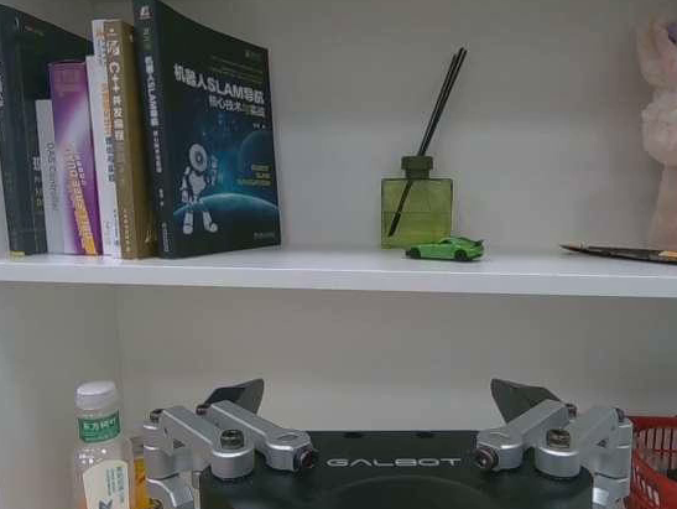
Q: Depth to the book located at (208, 129), please. Tell me briefly.
A: Estimated at 554mm.
Q: Depth to the point at (105, 443), please. Tell me briefly.
A: Estimated at 521mm.
Q: Depth to the point at (300, 356), please. Tell me briefly.
A: Estimated at 698mm.
Q: Depth to the point at (349, 151), please. Tell me briefly.
A: Estimated at 654mm.
